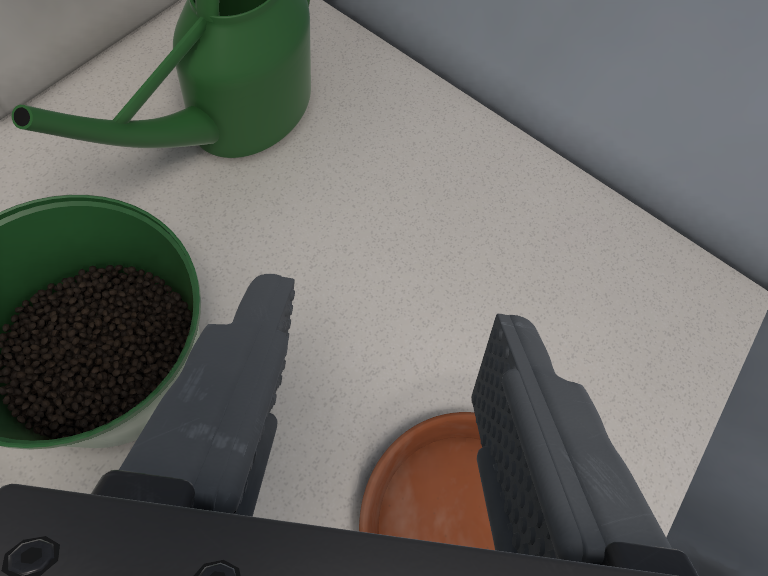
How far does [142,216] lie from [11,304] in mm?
115

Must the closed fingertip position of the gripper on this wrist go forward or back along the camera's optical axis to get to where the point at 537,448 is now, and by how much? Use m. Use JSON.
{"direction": "back", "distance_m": 0.052}

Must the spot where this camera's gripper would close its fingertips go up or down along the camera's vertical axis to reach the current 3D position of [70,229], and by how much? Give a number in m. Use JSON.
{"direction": "up", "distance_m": 0.052}

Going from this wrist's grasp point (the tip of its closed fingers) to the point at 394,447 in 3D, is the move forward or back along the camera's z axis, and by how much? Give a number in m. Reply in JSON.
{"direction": "forward", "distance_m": 0.224}

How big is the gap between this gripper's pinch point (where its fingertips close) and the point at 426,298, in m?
0.307

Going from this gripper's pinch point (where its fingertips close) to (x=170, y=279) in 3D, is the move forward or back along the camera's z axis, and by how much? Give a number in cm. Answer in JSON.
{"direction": "forward", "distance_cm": 24.3}

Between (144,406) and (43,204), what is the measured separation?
0.477 feet

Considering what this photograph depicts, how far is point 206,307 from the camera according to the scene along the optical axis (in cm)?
43.0

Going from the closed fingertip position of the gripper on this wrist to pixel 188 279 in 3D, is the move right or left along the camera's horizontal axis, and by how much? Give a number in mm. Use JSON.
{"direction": "left", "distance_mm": 122}

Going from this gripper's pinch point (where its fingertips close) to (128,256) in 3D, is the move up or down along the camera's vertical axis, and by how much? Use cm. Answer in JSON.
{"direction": "up", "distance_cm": 3.6}

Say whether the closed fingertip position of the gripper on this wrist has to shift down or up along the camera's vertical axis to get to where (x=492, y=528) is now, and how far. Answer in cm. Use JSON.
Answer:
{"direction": "down", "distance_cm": 3.5}

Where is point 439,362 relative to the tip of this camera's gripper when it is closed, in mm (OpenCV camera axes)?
(42, 43, 284)

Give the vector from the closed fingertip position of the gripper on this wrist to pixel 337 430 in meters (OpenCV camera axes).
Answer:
(-0.034, 0.088, 0.252)

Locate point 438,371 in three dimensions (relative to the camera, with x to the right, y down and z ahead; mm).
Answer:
(42, 64, 434)

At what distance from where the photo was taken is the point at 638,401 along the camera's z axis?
445 mm

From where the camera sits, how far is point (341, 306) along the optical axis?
1.461ft

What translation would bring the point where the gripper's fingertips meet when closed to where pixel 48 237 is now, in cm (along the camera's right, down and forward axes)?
(-21.7, -4.7, 21.0)

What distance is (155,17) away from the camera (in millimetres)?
544

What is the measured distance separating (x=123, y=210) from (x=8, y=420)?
144mm

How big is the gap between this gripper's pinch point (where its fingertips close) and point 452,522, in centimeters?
27.5
